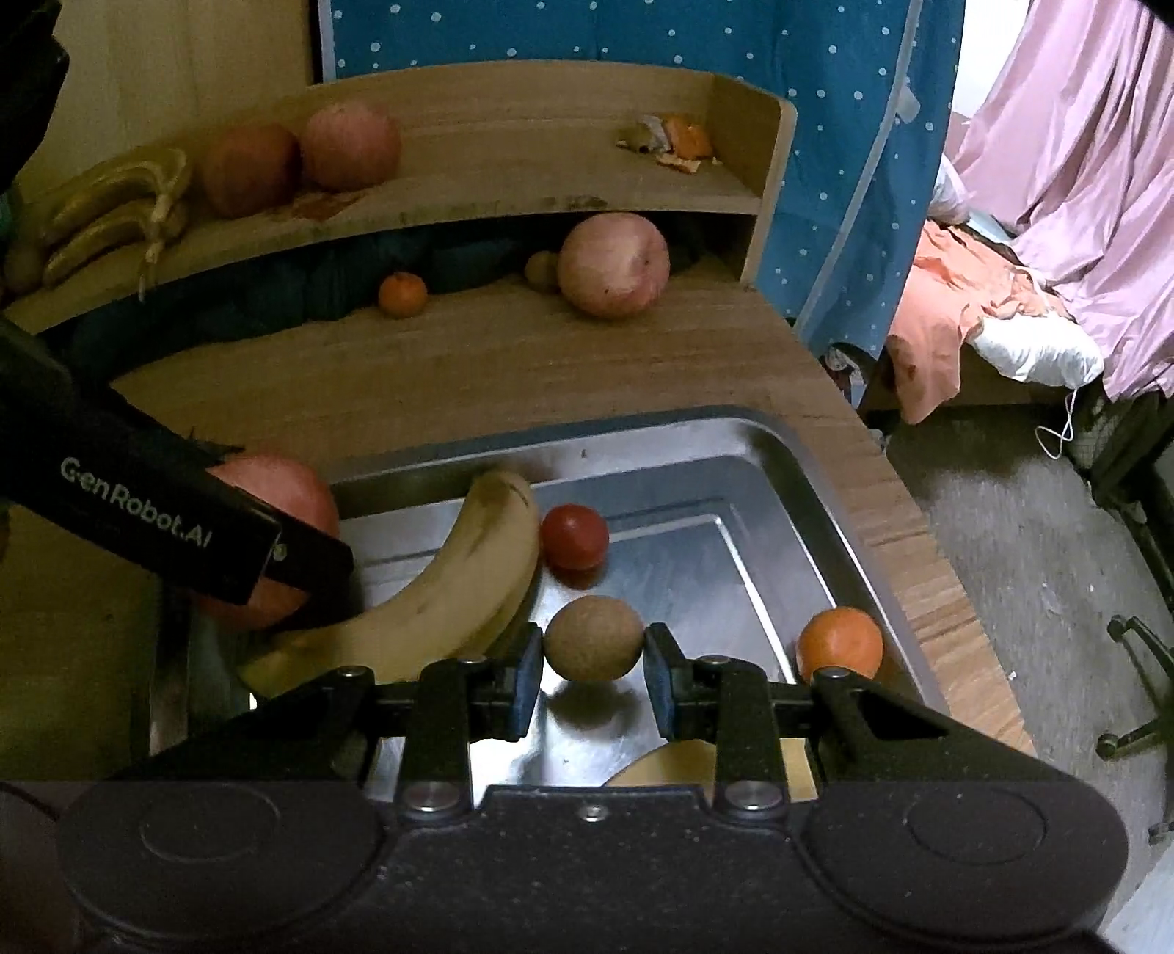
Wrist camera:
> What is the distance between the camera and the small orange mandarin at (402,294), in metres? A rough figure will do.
About 0.29 metres from the camera.
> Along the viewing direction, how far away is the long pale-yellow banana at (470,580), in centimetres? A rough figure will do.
That's 17 centimetres.
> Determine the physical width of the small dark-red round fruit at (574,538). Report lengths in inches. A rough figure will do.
Best guess: 1 inch.
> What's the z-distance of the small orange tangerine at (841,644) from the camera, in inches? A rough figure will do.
The camera is 7 inches from the small orange tangerine at (841,644).
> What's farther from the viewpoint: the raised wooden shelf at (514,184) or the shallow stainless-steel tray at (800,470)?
That would be the raised wooden shelf.
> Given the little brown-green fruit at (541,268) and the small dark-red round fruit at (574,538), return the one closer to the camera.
The small dark-red round fruit sits closer.
